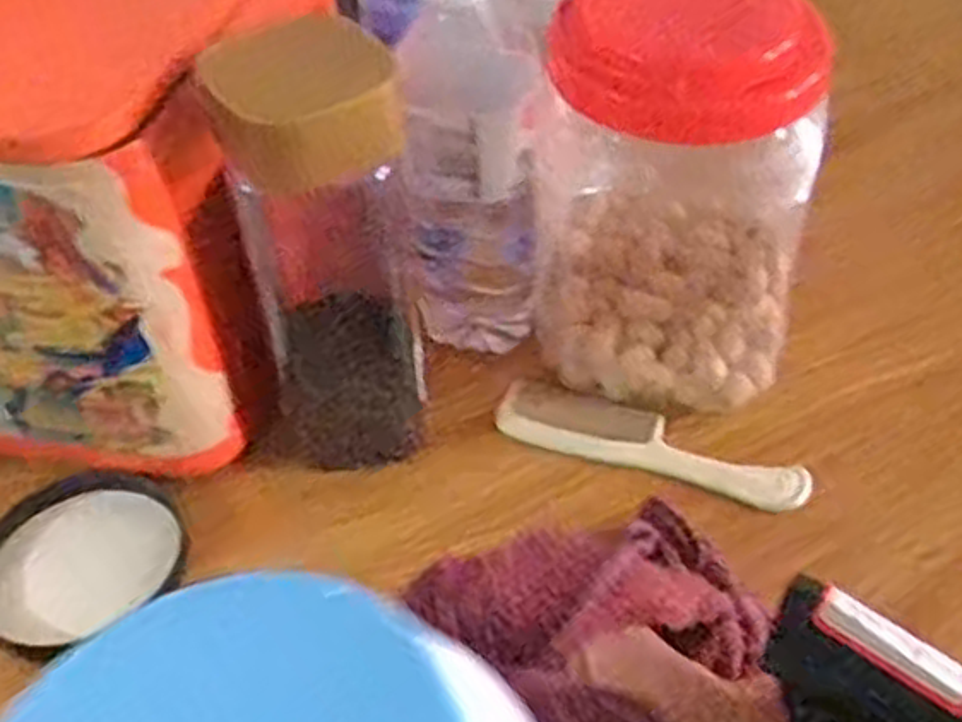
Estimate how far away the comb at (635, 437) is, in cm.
51.2
